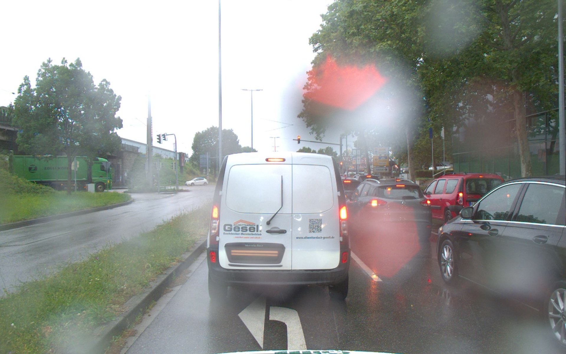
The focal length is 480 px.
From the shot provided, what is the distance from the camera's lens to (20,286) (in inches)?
245

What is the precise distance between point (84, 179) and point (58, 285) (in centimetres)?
5020

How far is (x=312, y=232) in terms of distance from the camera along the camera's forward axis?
5.47 m

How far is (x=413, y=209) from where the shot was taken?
11389 mm

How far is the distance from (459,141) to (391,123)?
764 inches

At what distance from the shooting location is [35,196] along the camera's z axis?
29.6m

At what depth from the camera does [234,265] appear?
548 cm

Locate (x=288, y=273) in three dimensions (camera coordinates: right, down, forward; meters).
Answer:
(0.01, 1.07, 5.38)

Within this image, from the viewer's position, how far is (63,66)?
31.7 m

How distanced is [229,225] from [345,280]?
1456 mm

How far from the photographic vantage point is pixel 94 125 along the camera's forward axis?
30.6 metres

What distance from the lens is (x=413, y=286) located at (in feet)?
36.6

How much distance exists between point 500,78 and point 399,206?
10.1 meters

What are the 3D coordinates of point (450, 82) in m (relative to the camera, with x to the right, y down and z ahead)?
(8.19, -4.39, 23.92)

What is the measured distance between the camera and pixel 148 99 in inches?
2064

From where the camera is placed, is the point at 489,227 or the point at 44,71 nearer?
the point at 489,227

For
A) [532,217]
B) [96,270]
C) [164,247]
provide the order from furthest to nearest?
1. [164,247]
2. [96,270]
3. [532,217]

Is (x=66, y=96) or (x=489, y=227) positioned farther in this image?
(x=66, y=96)

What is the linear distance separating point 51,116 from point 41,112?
1375 millimetres

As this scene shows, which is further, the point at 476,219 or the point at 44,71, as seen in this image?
the point at 44,71

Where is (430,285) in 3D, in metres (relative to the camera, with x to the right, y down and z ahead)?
(3.29, 2.44, 10.98)

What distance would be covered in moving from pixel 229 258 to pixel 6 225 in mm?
14684

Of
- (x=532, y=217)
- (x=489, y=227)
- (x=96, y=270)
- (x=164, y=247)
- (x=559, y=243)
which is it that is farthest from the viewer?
(x=164, y=247)
